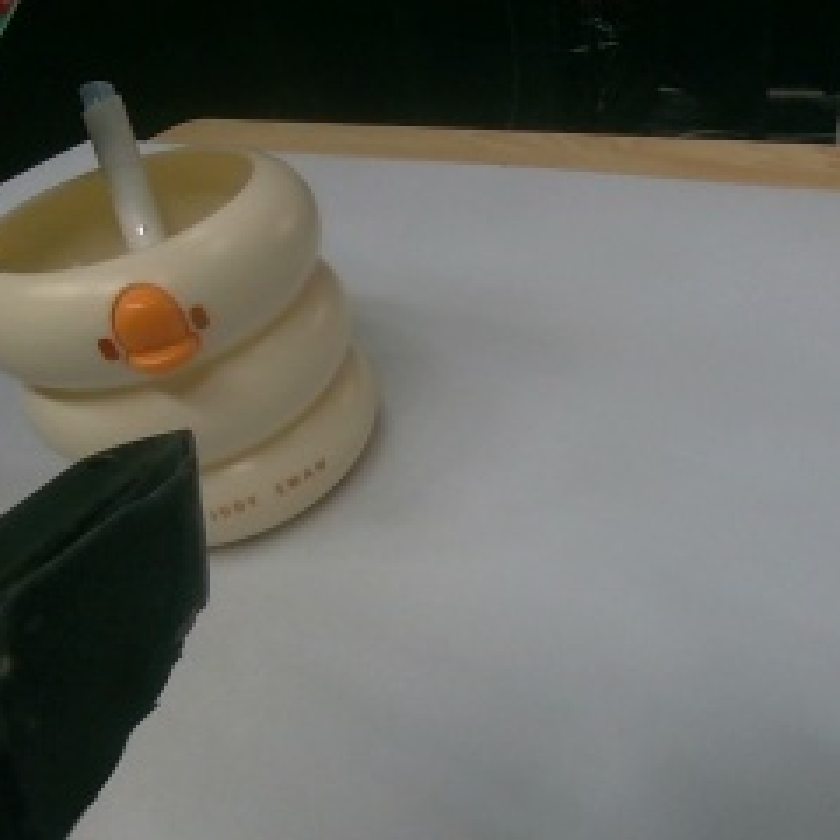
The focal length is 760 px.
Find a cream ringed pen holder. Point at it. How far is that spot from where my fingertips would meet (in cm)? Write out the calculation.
Where the fingertips would meet: at (556, 463), depth ≈ 11.2 cm
Cream ringed pen holder: at (183, 334), depth ≈ 18.8 cm
Ahead = object depth − fingertip depth = 18.8 − 11.2 = 7.6 cm
Right of the fingertips ≈ -8.6 cm
Down from the fingertips ≈ -2.8 cm
Total distance = √(ahead² + right² + down²) = √(7.6² + (-8.6)² + (-2.8)²) = 11.8 cm
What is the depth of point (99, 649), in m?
0.065
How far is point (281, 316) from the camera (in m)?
0.213
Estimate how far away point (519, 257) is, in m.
0.354
